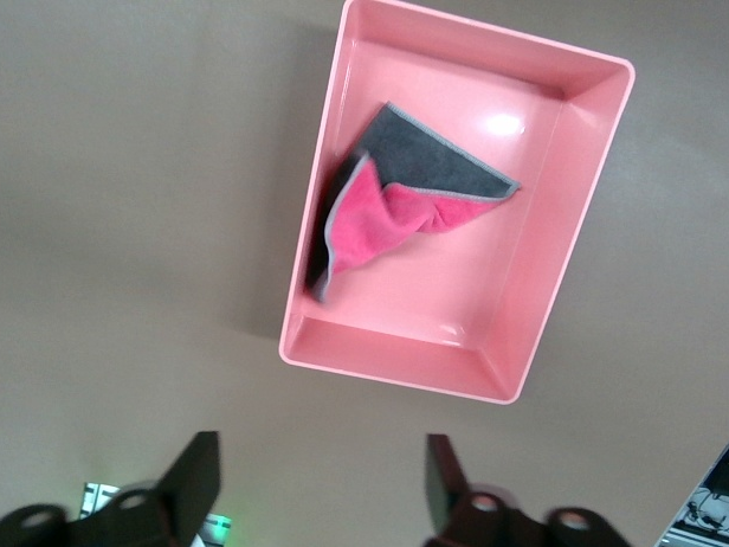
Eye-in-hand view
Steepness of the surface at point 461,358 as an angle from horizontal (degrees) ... 86
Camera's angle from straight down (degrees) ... 15
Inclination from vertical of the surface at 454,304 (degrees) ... 89
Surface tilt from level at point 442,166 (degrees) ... 3
